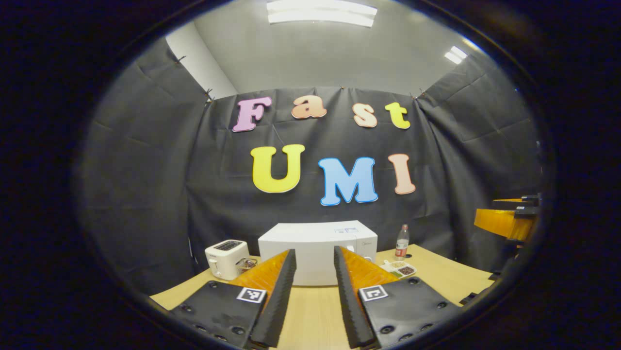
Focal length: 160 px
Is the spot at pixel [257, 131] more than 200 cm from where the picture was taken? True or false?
false
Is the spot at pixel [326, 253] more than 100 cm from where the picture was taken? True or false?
false
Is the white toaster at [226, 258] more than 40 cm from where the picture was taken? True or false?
true
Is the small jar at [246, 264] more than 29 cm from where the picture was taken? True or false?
true
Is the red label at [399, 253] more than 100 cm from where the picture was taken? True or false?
false
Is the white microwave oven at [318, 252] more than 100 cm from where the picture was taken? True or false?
false
